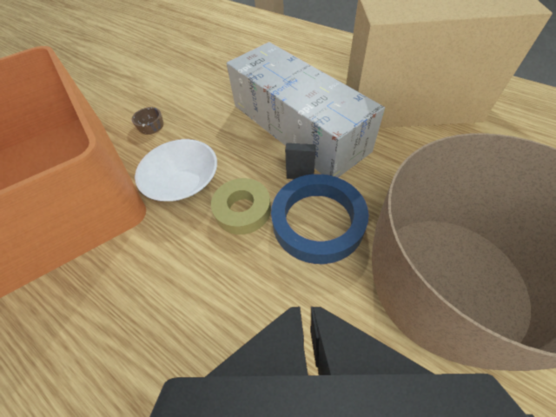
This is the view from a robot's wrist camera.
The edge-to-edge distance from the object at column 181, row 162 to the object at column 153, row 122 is 0.066 m.
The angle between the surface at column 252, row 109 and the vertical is 0°.
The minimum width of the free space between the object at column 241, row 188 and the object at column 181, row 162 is 0.013 m.
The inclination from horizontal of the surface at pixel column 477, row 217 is 77°.
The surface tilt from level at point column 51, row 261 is 90°.
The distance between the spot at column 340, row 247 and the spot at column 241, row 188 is 0.137 m.
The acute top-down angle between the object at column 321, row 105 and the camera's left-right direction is 50°.
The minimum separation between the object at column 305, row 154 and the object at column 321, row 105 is 0.007 m.
